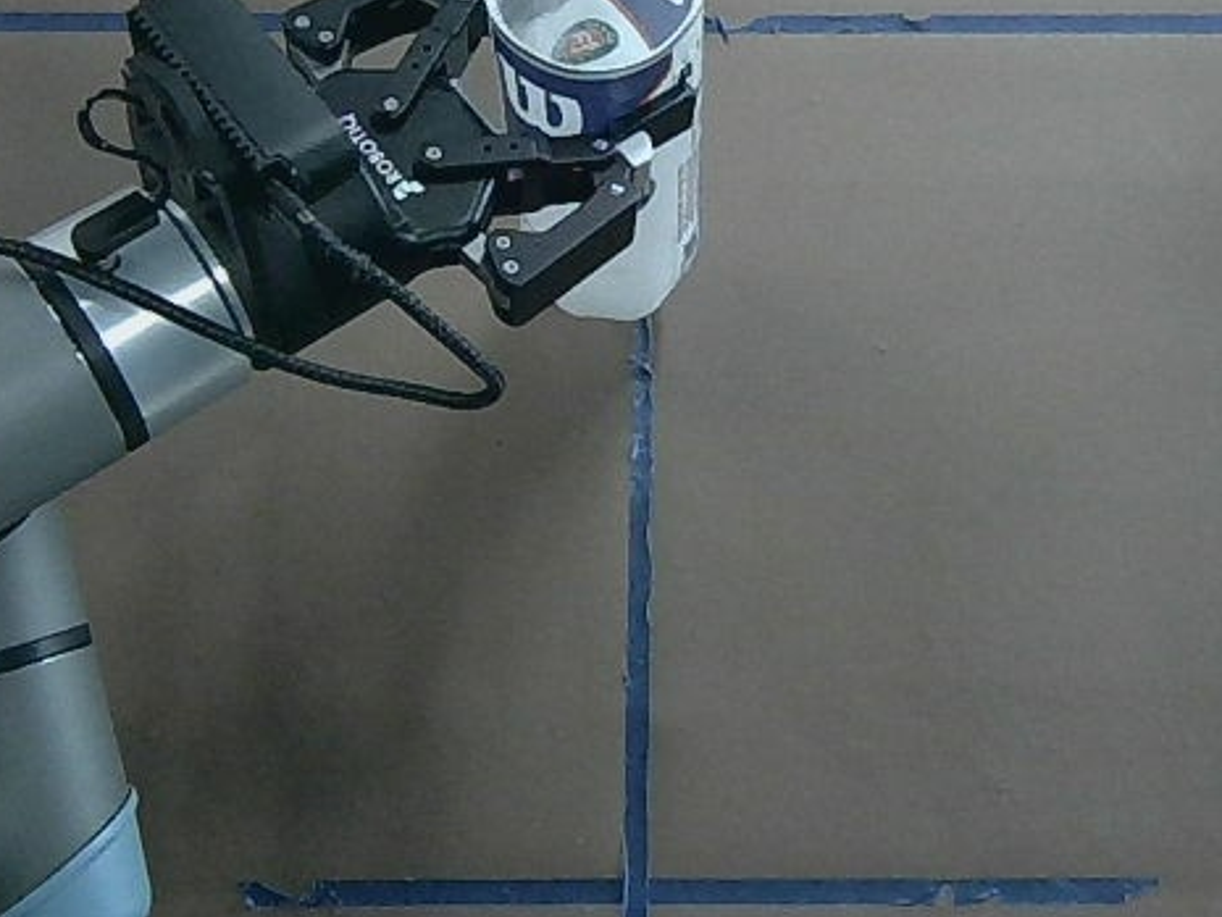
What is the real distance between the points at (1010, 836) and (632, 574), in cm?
19.2
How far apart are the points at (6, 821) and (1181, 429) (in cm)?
50.8
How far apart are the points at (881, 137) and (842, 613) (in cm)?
22.8
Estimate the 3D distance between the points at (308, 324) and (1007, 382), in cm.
35.4
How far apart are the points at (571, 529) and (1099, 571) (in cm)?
23.2
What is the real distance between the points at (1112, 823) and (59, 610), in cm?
43.1
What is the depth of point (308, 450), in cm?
82.2
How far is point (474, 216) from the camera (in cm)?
61.9
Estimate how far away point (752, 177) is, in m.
0.867
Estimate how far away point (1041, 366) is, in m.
0.837
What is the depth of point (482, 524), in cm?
81.3
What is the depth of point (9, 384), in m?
0.543
